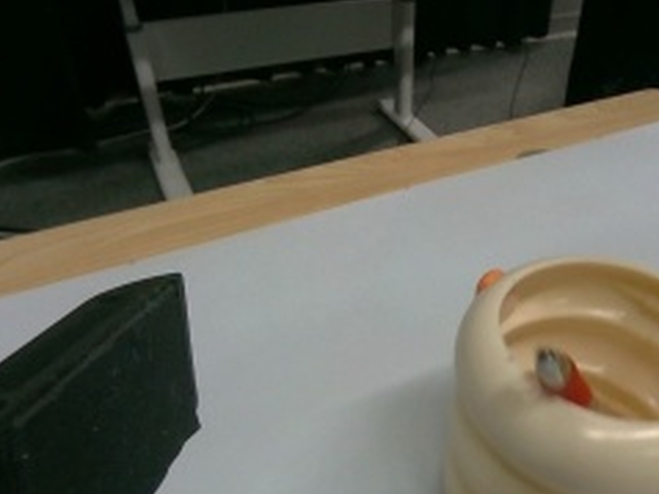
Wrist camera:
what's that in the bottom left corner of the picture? it's a dark, blocky object with a flat side and angled edges.
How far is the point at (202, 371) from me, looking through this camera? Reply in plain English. The point at (202, 371) sits 32.1 cm from the camera.
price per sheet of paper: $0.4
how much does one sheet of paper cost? $0.4
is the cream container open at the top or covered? open at the top
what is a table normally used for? putting things on or working at
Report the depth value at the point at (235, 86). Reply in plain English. The camera sees the point at (235, 86) at a depth of 211.4 cm.
